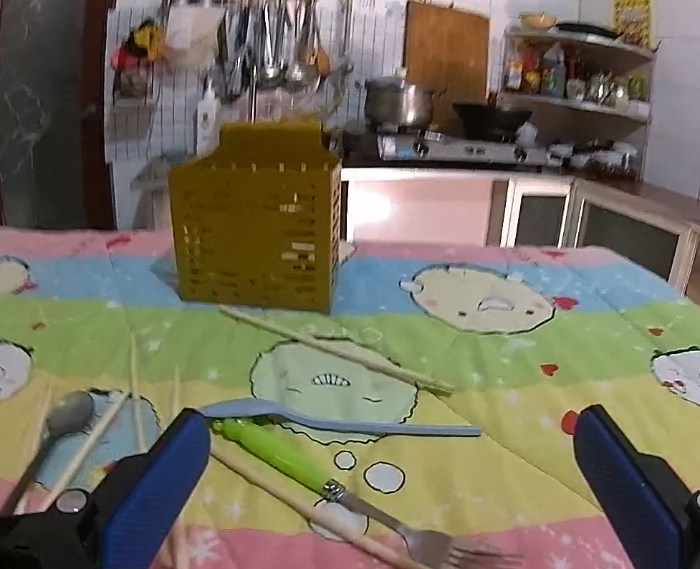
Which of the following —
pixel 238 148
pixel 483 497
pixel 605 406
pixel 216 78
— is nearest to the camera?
pixel 483 497

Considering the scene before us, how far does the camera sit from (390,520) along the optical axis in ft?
0.622

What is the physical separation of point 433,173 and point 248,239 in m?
1.016

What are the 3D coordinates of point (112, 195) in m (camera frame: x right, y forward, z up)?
(-0.936, 1.527, 0.338)

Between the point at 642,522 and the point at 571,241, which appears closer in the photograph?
the point at 642,522

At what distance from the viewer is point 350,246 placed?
53.6 cm

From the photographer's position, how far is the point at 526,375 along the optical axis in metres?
0.294

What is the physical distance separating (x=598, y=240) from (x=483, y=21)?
113.9cm

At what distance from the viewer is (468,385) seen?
11.38 inches

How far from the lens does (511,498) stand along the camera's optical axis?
19.7 centimetres

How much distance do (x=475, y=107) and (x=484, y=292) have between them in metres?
1.301

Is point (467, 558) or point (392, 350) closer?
point (467, 558)

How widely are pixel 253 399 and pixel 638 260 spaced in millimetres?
1466

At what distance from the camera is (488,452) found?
230mm

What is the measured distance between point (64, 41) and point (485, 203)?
172.2 centimetres

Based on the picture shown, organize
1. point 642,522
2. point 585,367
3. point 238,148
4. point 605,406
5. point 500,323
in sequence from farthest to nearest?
1. point 238,148
2. point 500,323
3. point 585,367
4. point 605,406
5. point 642,522

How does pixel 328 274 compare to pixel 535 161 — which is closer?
pixel 328 274

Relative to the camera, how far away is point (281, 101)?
5.149 ft

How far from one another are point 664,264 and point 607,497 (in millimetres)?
1459

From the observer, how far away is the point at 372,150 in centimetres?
134.6

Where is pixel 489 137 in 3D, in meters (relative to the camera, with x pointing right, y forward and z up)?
(0.517, 1.534, 0.554)

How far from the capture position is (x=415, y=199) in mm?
1393

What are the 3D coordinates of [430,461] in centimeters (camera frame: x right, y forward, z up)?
(4.3, 22.8, -9.8)
